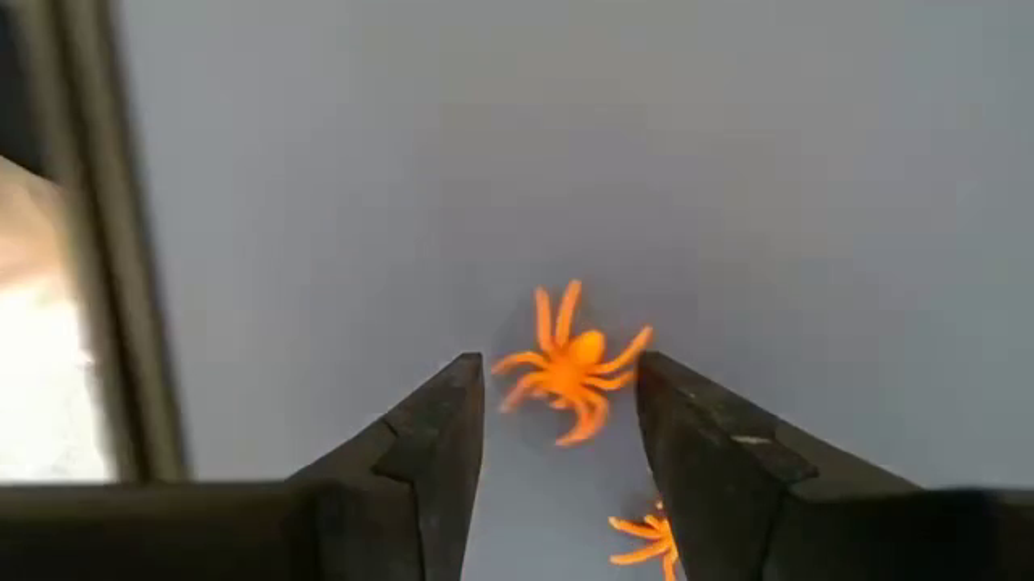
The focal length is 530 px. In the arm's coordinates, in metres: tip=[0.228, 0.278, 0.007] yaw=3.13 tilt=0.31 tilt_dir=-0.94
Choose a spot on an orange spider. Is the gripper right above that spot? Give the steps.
Orange spider: at (569, 360)
Where the gripper would land: (570, 366)
Offset right in the picture ≈ 0.000 m
Offset up in the picture ≈ 0.001 m
Picture right, in the arm's axes = (cos(yaw), sin(yaw)) = (cos(3.13), sin(3.13)) = (-1.000, 0.012)
Picture up, in the arm's axes = (-sin(yaw), cos(yaw)) = (-0.012, -1.000)
Move = offset right × picture right + offset up × picture up = 0.000 × (-1.000, 0.012) + 0.001 × (-0.012, -1.000) = (0.000, -0.001) m
Target = tip + move = (0.228, 0.278) + (0.000, -0.001) = (0.228, 0.277) m
Length of the move = √(0.000² + (-0.001)²) = 0.001 m
Lined up (within 0.02 m)? 0.001 < 0.02, so yes
